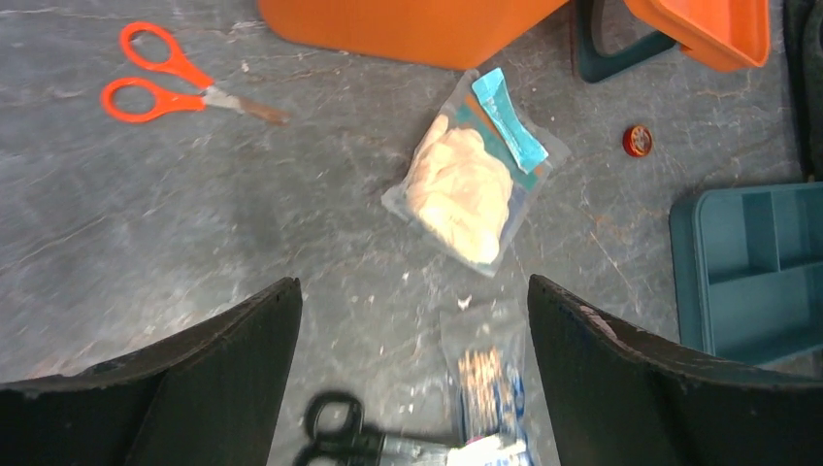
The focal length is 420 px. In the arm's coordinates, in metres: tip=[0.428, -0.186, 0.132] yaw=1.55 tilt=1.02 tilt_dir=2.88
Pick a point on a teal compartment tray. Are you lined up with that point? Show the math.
Teal compartment tray: pixel (746, 230)
Spot straight below the gripper: (346, 281)
Error right in the picture ~ 0.382 m
Error up in the picture ~ 0.044 m
Picture right, in the arm's axes = (cos(yaw), sin(yaw)) = (cos(1.55), sin(1.55)) = (0.021, 1.000)
Picture up, in the arm's axes = (-sin(yaw), cos(yaw)) = (-1.000, 0.021)
Move = error right * picture right + error up * picture up = 0.382 * (0.021, 1.000) + 0.044 * (-1.000, 0.021) = (-0.036, 0.383) m
Target = tip + move = (0.428, -0.186) + (-0.036, 0.383) = (0.392, 0.197) m
Distance to move = sqrt((-0.036)**2 + 0.383**2) = 0.385 m
Lined up (within 0.02 m)? 0.385 >= 0.02, so no
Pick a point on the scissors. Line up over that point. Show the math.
Scissors: pixel (170, 101)
Spot straight below the gripper: (346, 281)
Error right in the picture ~ -0.098 m
Error up in the picture ~ 0.097 m
Picture right, in the arm's axes = (cos(yaw), sin(yaw)) = (cos(1.55), sin(1.55)) = (0.021, 1.000)
Picture up, in the arm's axes = (-sin(yaw), cos(yaw)) = (-1.000, 0.021)
Move = error right * picture right + error up * picture up = -0.098 * (0.021, 1.000) + 0.097 * (-1.000, 0.021) = (-0.099, -0.096) m
Target = tip + move = (0.428, -0.186) + (-0.099, -0.096) = (0.329, -0.282) m
Distance to move = sqrt((-0.099)**2 + (-0.096)**2) = 0.138 m
Lined up before moving (within 0.02 m)? 0.138 >= 0.02, so no
